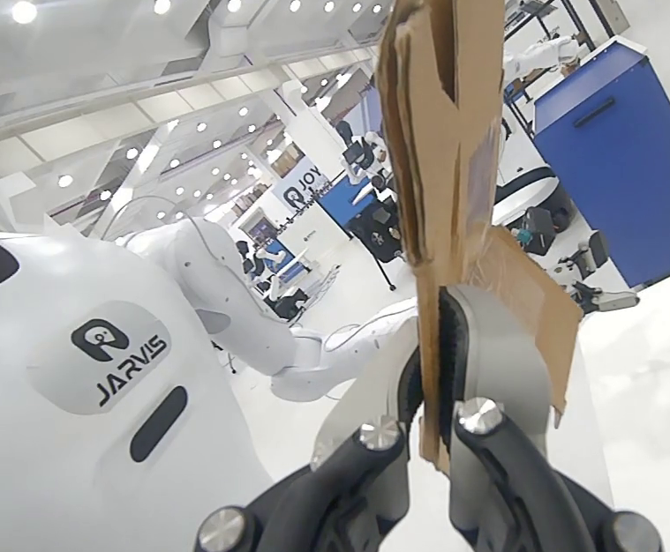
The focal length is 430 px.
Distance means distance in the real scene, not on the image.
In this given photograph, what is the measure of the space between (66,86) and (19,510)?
6219mm

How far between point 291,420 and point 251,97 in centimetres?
510.3

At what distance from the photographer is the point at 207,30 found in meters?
6.292

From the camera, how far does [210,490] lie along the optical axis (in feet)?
1.244

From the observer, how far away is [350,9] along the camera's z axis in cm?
652.3

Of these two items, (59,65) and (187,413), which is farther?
(59,65)

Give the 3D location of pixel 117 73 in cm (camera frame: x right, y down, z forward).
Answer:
(-255.8, -243.7, 575.8)

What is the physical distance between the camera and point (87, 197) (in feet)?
20.469

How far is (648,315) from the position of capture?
615 mm

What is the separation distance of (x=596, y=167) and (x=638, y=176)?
0.458ft

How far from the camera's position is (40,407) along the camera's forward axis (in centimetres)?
28.2

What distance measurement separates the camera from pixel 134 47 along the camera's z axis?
562.9cm

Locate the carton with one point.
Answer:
(443, 134)

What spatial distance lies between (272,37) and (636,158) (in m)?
6.464

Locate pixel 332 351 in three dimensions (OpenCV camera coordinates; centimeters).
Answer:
(0.4, 11.2, 65.0)

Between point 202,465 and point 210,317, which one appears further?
point 210,317

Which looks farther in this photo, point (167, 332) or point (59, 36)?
point (59, 36)

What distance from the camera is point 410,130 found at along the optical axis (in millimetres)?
89
